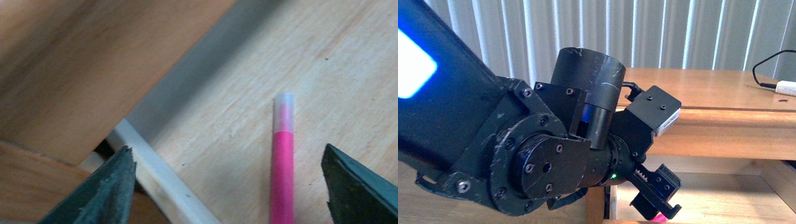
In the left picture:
What is the projected distance from the fingertips to the pink marker located at [281, 200] along the approach direction (centimetres)? Leave out the unit.
6.2
Which way is the pink marker located at [281, 200] from the gripper, left or right?
right
Point the gripper at the pink marker located at [281, 200]: going by the camera picture, up or down?
down
